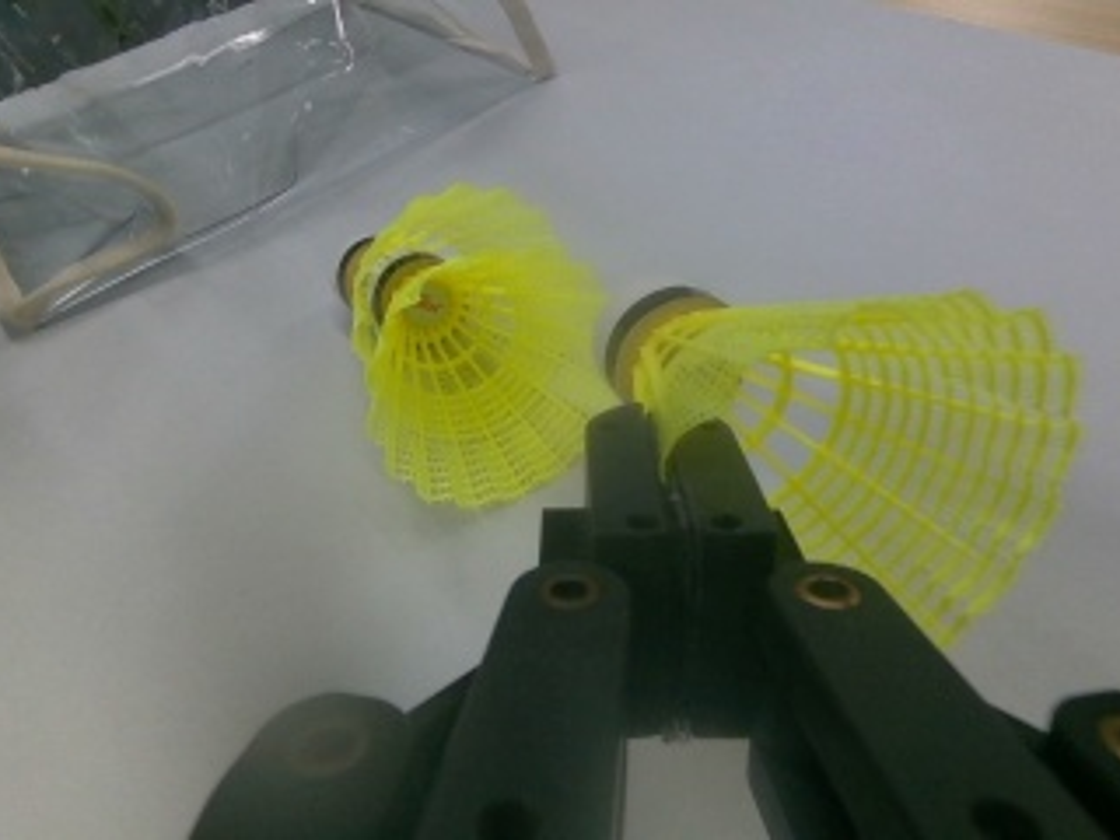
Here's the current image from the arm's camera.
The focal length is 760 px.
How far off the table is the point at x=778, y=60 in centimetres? Roughly 0.0 centimeters
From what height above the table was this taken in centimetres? Roughly 15.4 centimeters
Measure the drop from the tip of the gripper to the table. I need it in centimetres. Roughly 6.4 centimeters
